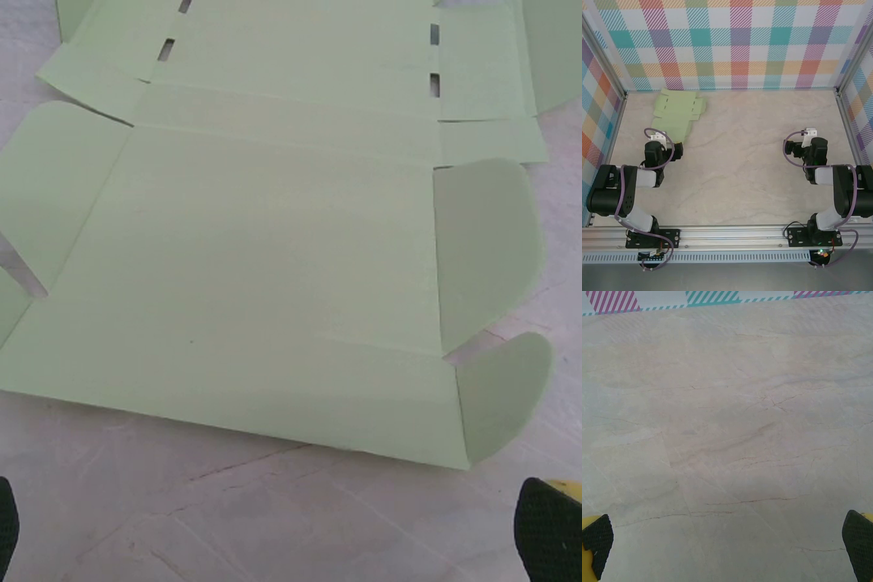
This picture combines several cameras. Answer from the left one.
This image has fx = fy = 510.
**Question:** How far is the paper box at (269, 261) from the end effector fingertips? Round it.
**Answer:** About 12 cm straight-line.

